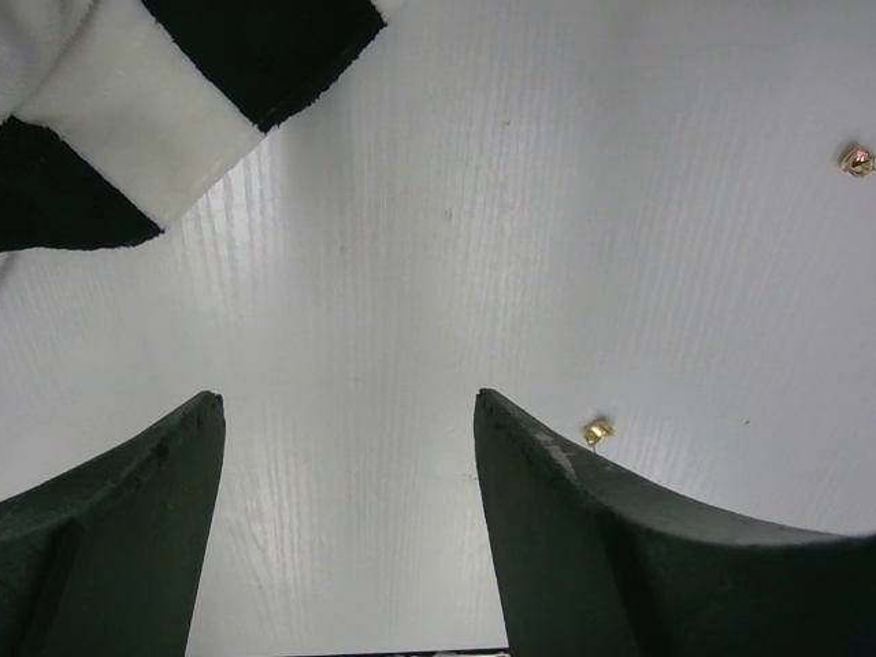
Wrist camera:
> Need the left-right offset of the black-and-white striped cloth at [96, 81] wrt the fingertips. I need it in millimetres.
Left by 82mm
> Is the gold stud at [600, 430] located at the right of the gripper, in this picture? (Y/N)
Y
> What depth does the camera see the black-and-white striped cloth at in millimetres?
193mm
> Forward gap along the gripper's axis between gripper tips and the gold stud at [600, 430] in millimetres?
60mm
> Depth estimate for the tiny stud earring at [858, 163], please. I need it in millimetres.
222mm
